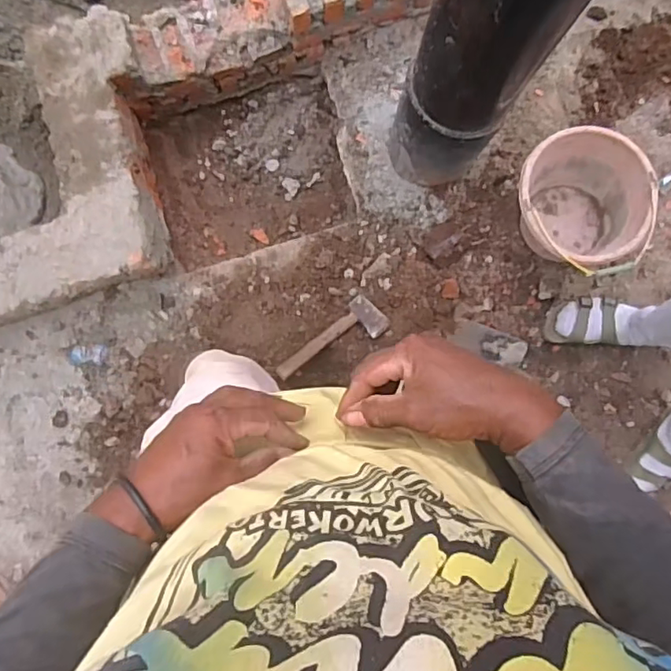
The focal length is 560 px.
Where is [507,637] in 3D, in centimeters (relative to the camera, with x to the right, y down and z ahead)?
(5.9, 10.3, 19.0)

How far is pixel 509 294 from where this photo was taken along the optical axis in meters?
1.28

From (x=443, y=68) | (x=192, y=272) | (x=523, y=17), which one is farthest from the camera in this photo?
(x=192, y=272)

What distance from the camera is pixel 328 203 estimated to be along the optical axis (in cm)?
143.6

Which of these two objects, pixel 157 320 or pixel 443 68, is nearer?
pixel 443 68

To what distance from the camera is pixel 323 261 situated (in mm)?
1324

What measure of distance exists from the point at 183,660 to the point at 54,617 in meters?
0.18

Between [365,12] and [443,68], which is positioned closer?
[443,68]

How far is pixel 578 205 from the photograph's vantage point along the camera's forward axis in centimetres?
128.9

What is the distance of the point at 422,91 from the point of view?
35.86 inches

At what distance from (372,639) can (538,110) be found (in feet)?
4.38

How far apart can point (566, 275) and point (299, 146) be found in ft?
2.38

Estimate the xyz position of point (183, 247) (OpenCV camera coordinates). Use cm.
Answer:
(-38.6, -22.3, 141.8)

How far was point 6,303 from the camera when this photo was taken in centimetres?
114.1

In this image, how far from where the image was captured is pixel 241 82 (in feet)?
4.35

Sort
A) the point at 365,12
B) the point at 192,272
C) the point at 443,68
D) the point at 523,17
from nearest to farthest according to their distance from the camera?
the point at 523,17, the point at 443,68, the point at 365,12, the point at 192,272

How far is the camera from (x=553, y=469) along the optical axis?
347 millimetres

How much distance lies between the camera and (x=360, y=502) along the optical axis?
0.29 metres

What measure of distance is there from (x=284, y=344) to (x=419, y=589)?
1.01m

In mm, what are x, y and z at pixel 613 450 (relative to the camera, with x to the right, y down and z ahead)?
(664, 275, 1330)

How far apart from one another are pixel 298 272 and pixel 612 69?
0.85 m

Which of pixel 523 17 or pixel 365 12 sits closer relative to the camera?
pixel 523 17

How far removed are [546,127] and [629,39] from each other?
26.9 centimetres
